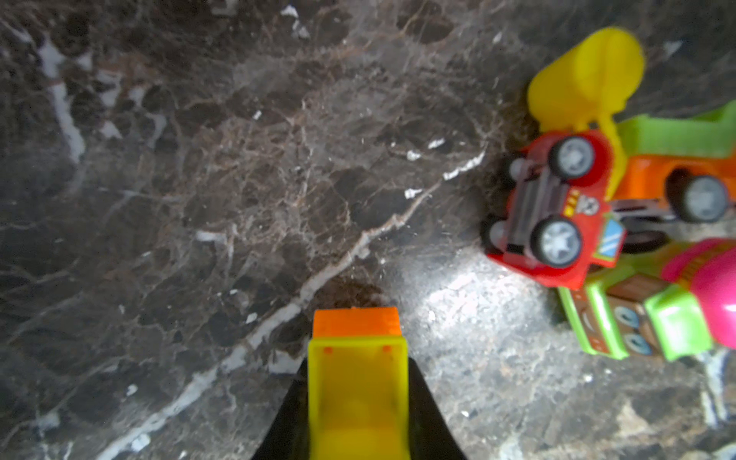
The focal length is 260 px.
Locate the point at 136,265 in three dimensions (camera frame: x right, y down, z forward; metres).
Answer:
(-0.085, 0.015, 0.098)

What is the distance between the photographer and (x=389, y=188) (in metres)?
0.098

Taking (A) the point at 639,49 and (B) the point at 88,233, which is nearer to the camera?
(A) the point at 639,49

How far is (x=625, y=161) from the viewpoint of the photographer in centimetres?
7.6

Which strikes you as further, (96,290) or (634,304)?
(96,290)

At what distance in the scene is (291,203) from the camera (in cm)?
9.7

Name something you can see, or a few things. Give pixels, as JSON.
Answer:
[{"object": "yellow-and-orange dump truck", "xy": [356, 398]}]

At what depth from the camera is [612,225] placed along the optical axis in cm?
8.0

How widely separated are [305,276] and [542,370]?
10.3cm

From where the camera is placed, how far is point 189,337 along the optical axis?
10.1cm

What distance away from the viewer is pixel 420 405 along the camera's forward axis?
7.1cm

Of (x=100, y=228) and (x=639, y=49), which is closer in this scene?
(x=639, y=49)

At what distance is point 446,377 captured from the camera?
0.105m

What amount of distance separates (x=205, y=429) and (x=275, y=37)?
144mm

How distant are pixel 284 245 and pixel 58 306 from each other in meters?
0.089

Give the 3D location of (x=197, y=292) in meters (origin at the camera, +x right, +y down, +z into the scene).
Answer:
(-0.063, 0.025, 0.099)

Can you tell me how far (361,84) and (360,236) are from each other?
0.052 m

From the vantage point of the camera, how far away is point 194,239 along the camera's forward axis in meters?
0.097
